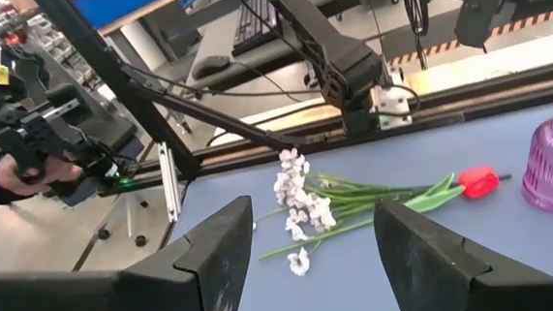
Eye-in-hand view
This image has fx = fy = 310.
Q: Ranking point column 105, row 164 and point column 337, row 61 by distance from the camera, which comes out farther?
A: Point column 105, row 164
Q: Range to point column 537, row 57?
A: 50.7 centimetres
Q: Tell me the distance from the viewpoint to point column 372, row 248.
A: 40.0 centimetres
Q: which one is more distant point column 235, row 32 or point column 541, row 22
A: Point column 541, row 22
